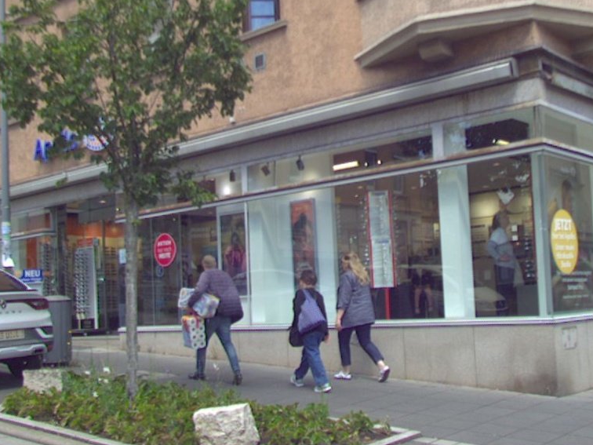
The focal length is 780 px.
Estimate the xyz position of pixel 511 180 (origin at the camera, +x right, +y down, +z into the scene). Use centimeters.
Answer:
(426, -79, 1547)

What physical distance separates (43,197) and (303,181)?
6.39m

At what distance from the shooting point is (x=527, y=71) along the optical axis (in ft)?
30.1

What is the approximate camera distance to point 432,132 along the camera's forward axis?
1057 centimetres

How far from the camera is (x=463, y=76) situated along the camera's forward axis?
9.44 metres

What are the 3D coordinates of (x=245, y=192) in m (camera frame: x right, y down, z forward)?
(-0.84, -0.48, 12.94)

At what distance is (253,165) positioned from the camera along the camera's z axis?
39.7 ft

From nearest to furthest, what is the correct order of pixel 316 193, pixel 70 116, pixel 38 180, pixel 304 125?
pixel 70 116
pixel 304 125
pixel 316 193
pixel 38 180

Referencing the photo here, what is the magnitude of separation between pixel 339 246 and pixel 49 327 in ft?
14.1

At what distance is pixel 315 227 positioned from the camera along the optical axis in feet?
38.8

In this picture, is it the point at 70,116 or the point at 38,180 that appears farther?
the point at 38,180

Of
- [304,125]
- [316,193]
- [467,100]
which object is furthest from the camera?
[316,193]

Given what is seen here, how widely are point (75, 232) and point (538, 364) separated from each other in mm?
12791

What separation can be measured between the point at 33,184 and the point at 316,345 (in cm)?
889

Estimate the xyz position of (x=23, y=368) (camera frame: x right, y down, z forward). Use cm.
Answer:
(-365, 191, 1048)

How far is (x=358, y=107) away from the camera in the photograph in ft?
34.3

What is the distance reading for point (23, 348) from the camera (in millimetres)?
9773

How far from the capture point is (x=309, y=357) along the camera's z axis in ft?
31.2

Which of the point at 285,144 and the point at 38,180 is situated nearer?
the point at 285,144

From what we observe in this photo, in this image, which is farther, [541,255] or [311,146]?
[311,146]

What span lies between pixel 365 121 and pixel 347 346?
2975 mm

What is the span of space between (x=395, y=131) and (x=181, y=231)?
11.4 meters

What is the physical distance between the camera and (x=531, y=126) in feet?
33.6
